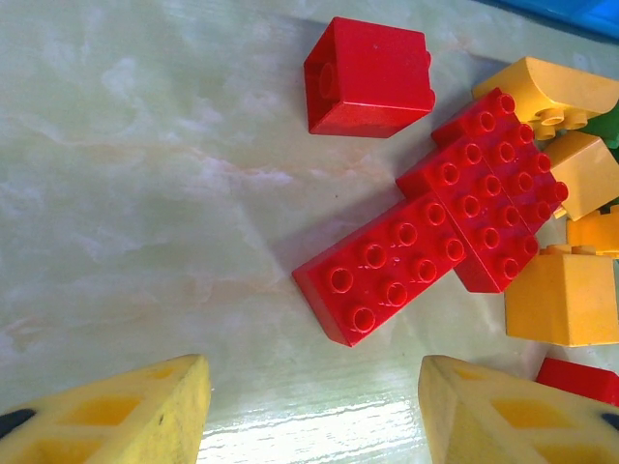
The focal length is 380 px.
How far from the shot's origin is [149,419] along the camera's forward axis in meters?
0.062

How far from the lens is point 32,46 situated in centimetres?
12.5

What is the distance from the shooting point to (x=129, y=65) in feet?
0.443

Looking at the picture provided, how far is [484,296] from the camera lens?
7.14 inches

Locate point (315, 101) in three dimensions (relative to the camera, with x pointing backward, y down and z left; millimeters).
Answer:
(-151, -52, -3)

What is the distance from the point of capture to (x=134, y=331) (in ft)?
0.415

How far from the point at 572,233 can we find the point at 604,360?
74 millimetres

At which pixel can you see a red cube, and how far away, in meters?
(368,72), 0.134 meters

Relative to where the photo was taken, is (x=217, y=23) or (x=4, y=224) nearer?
(x=4, y=224)

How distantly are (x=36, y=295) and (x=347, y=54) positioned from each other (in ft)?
0.423

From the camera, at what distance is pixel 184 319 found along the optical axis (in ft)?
0.435

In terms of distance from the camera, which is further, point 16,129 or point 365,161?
point 365,161

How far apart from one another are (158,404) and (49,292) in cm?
7.8

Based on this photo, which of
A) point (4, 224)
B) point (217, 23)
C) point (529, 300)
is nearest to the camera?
point (4, 224)

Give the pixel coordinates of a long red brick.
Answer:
(382,275)

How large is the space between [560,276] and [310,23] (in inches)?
6.00

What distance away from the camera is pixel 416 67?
141 millimetres

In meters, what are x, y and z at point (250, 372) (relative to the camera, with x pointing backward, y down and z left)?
(-0.139, 0.052, 0.021)

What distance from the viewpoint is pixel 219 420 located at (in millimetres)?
133
